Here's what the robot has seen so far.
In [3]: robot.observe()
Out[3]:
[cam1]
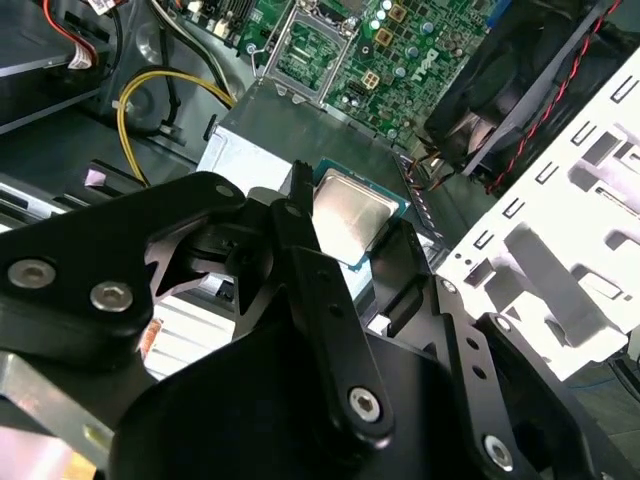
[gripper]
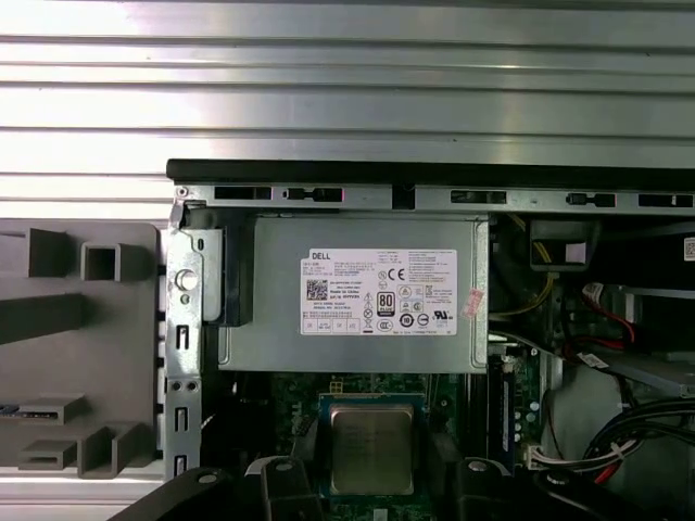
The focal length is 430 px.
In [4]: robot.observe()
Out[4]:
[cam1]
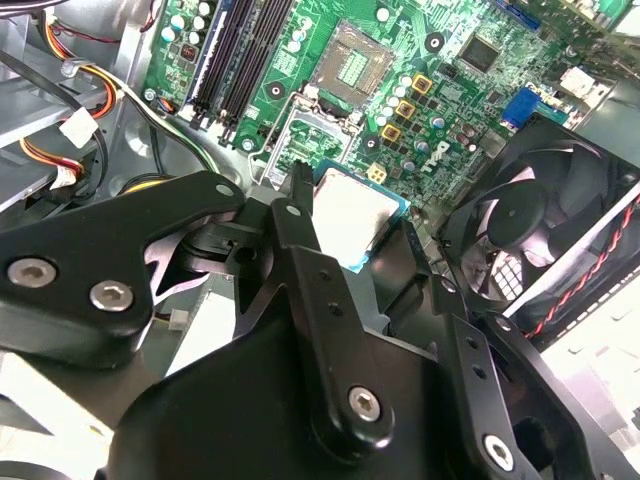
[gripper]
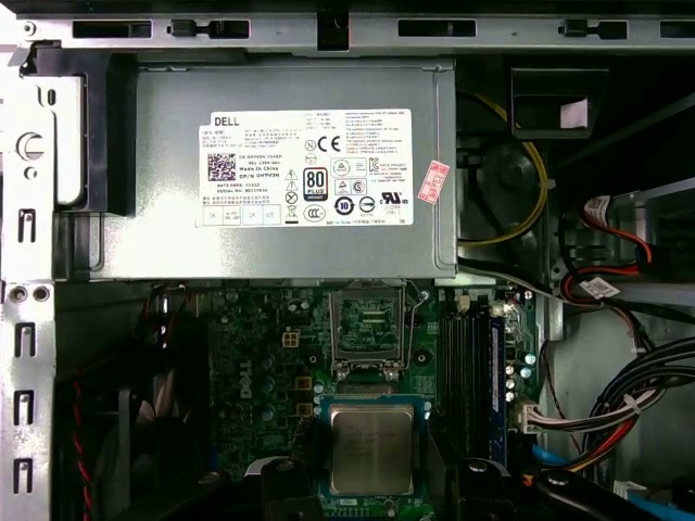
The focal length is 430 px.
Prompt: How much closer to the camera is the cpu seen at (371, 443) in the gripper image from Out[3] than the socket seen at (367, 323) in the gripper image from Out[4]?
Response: 14.7 cm

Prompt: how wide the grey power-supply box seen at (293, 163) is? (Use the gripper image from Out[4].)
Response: 7.9 cm

